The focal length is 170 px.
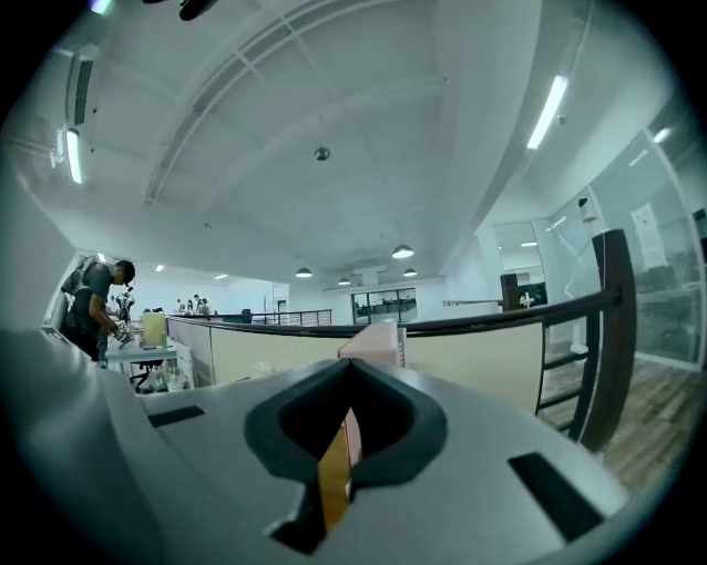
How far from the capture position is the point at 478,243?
263.8 cm

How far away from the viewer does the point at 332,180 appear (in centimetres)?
291.4

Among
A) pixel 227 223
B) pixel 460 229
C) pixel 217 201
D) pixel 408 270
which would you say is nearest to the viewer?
pixel 460 229

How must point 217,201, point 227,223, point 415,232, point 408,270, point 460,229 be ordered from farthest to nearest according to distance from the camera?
point 408,270 → point 415,232 → point 227,223 → point 217,201 → point 460,229

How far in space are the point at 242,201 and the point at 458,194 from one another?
4.274 m

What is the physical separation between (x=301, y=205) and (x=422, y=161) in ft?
8.851

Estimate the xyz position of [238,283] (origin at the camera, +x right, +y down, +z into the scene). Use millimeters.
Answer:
(-4435, 34, 5752)

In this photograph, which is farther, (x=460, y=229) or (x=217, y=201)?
(x=217, y=201)

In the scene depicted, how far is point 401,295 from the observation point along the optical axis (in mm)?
6157

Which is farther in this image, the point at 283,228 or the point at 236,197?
the point at 283,228

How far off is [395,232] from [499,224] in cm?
293.4

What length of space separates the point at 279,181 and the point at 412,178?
260.6 centimetres

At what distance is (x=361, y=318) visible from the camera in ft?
21.347

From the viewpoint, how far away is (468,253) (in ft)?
10.664

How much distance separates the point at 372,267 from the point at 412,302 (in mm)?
2036

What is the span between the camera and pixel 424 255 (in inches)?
233.28

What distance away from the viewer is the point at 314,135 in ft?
6.384

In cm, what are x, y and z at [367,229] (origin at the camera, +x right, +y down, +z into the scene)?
(40.9, -155.8, 479.5)

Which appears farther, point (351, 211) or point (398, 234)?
point (398, 234)

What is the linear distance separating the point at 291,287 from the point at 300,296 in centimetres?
48.7

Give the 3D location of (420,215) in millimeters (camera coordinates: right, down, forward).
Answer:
(1792, -1792, 4108)

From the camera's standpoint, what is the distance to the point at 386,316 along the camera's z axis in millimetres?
6265

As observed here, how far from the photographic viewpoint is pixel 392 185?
311.8cm
